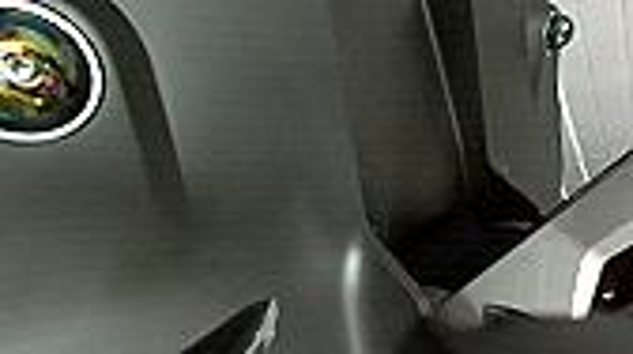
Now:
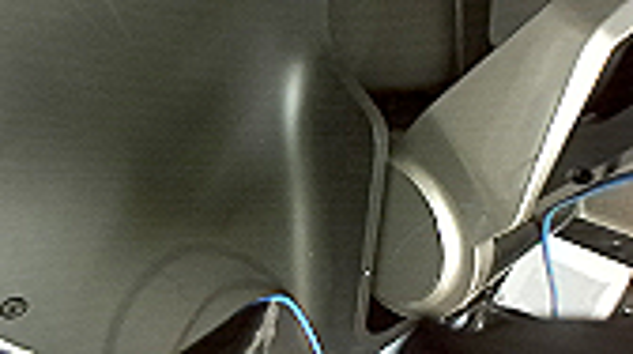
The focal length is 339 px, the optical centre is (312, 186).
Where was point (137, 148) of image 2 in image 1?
out of view
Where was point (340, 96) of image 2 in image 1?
[390, 280]
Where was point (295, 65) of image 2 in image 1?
[348, 258]
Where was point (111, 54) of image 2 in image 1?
[223, 310]
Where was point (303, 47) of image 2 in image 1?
[352, 242]
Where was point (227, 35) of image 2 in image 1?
[299, 259]
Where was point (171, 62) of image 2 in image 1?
[262, 296]
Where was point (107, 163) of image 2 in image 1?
out of view
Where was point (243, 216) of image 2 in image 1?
out of view
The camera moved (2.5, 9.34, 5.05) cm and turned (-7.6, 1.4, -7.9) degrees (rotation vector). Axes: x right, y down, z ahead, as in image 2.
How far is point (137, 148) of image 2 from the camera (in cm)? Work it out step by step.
In image 1: out of view, so can't triangulate
Depth ~ 16.1 cm
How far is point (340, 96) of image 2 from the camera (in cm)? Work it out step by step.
In image 1: (390, 280)
Lens distortion: small
Without the rotation = (390, 280) rotated by (7.6, -1.4, 7.9) degrees = (369, 242)
Parallax in y = 242 - 96 = 146 px
Pixels from centre = 242 - 186 = 56 px
Depth = (focal length * move down - pixels from centre * move ahead) / parallax = (339 * 9.34 - 56 * 5.05) / 146 = (3166.26 - 282.8) / 146 = 2883.46 / 146 = 19.7 cm
